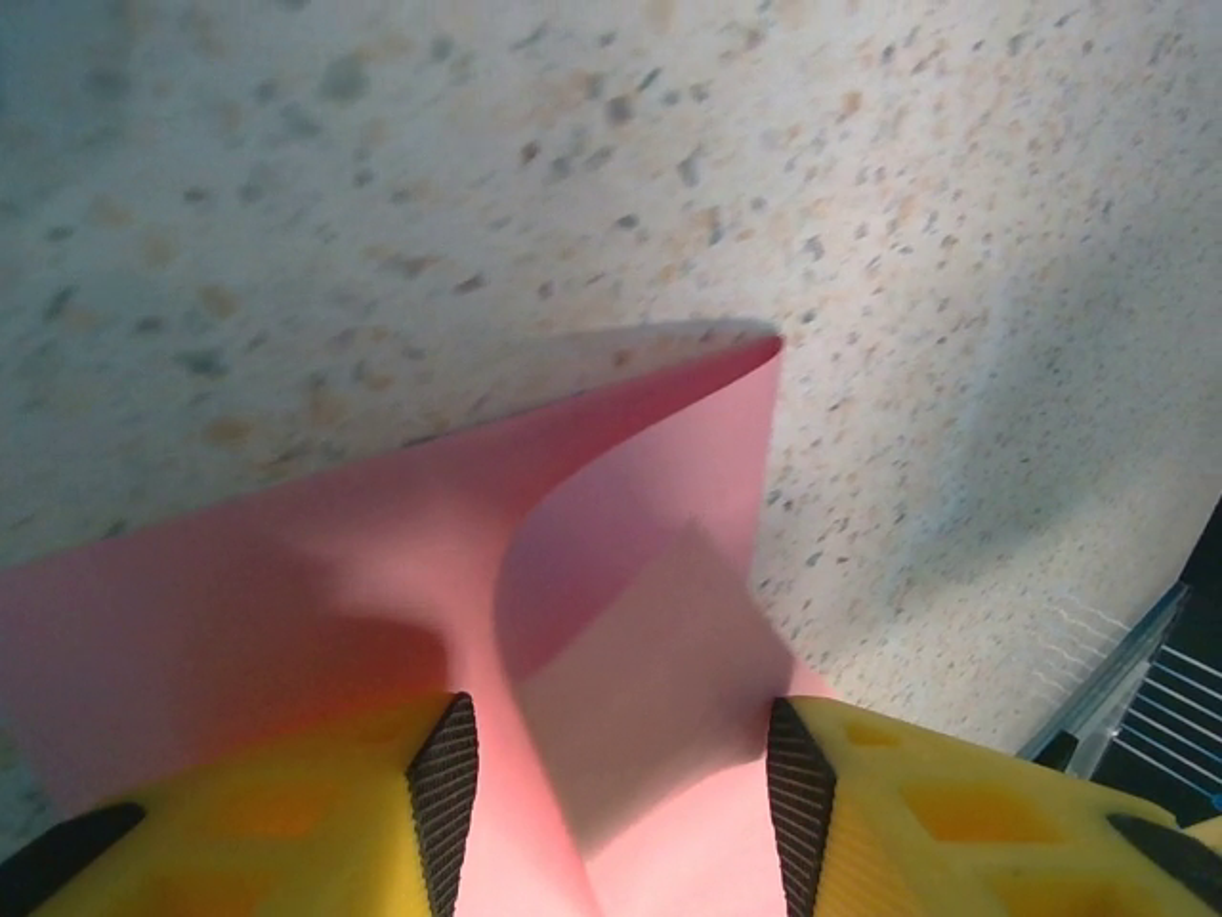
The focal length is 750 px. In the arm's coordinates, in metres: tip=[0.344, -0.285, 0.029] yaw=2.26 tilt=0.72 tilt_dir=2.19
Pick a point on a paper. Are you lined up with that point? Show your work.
Paper: pixel (451, 562)
Going straight down, the gripper lands at: (541, 656)
Gap right in the picture ~ -0.012 m
Gap up in the picture ~ 0.022 m
Picture right, in the arm's axes = (cos(yaw), sin(yaw)) = (cos(2.26), sin(2.26)) = (-0.636, 0.772)
Picture up, in the arm's axes = (-sin(yaw), cos(yaw)) = (-0.772, -0.636)
Move = gap right * picture right + gap up * picture up = -0.012 * (-0.636, 0.772) + 0.022 * (-0.772, -0.636) = (-0.009, -0.023) m
Goal = tip + move = (0.344, -0.285) + (-0.009, -0.023) = (0.335, -0.308) m
Distance to move = sqrt((-0.009)**2 + (-0.023)**2) = 0.025 m
Lined up (within 0.02 m)? 0.025 >= 0.02, so no
